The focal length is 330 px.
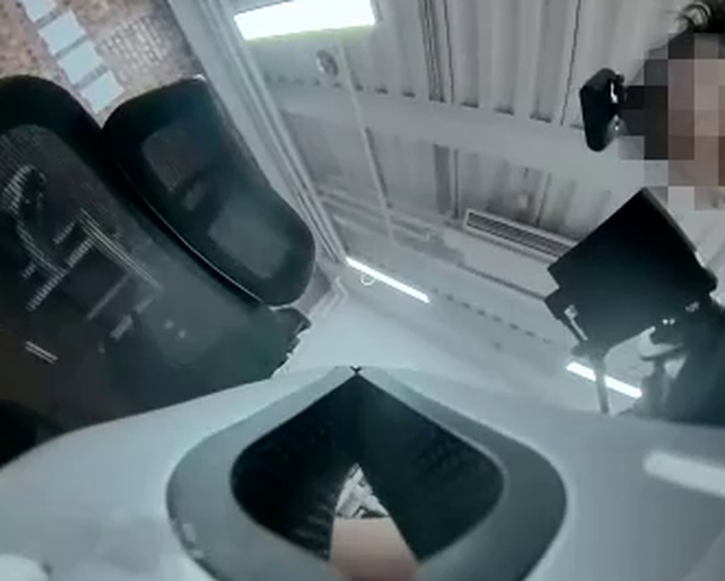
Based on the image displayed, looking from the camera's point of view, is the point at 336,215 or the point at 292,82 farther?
the point at 336,215

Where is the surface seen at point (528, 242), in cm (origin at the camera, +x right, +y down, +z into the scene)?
(129.8, -32.7, 243.4)

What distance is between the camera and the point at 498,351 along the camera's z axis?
4415 mm

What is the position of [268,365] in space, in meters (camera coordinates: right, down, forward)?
(-0.156, 0.129, 0.561)

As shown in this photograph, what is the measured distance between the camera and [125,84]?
74.04 inches

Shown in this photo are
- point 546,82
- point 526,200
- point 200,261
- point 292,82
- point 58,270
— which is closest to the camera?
point 58,270

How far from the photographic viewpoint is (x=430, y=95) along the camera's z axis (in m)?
2.054

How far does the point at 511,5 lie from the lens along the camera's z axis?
4.011 feet

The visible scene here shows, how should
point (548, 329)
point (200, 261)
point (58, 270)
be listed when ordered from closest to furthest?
1. point (58, 270)
2. point (200, 261)
3. point (548, 329)

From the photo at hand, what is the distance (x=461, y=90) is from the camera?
6.175ft

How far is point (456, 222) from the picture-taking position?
9.523 ft

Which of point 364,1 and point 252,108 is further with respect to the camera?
point 252,108

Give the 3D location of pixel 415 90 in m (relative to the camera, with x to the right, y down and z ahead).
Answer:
(0.407, -1.429, 2.094)

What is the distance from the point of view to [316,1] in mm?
1216

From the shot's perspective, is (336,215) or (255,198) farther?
(336,215)

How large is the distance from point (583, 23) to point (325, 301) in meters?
4.744

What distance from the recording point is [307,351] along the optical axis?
16.826ft

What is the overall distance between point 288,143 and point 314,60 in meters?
0.870

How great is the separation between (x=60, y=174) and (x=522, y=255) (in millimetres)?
2753

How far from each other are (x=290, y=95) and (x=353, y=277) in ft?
9.089

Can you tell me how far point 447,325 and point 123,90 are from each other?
4.542 meters

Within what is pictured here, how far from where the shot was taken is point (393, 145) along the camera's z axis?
268.8cm

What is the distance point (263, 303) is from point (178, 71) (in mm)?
2832
